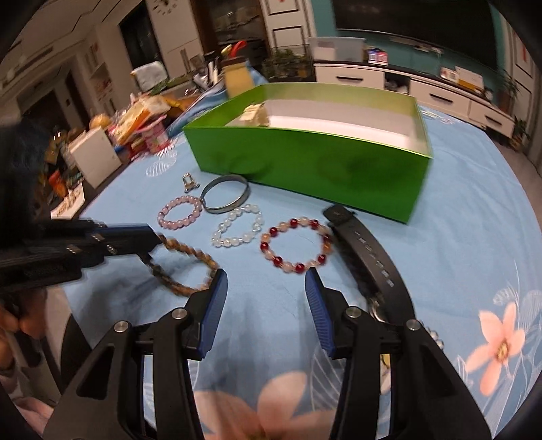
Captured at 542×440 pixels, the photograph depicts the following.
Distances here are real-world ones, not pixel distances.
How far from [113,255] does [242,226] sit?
12.3cm

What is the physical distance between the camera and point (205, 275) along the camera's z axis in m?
0.172

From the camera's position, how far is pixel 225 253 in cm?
18.5

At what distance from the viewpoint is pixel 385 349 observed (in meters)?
0.062

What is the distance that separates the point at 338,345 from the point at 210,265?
0.444 feet

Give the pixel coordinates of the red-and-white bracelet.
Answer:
(294, 244)

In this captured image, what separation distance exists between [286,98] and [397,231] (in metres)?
0.306

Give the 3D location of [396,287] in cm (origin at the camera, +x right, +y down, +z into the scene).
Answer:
(7.9, 4.1, 10.6)

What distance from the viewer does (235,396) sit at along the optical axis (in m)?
0.102

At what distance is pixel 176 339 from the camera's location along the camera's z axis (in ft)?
0.199

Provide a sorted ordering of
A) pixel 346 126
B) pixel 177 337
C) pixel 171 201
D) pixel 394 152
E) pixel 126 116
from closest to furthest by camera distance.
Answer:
pixel 177 337 < pixel 394 152 < pixel 171 201 < pixel 346 126 < pixel 126 116

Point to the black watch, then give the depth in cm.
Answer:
[367,249], 12.4 cm

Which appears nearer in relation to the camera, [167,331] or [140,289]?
[167,331]

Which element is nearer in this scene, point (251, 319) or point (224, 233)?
point (251, 319)

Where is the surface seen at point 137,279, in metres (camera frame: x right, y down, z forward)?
(-0.136, 0.061, 0.180)

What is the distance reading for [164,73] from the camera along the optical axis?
0.549 m

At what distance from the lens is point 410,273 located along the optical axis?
0.136 metres

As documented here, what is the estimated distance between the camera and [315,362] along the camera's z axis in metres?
0.111

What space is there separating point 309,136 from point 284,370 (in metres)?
0.177
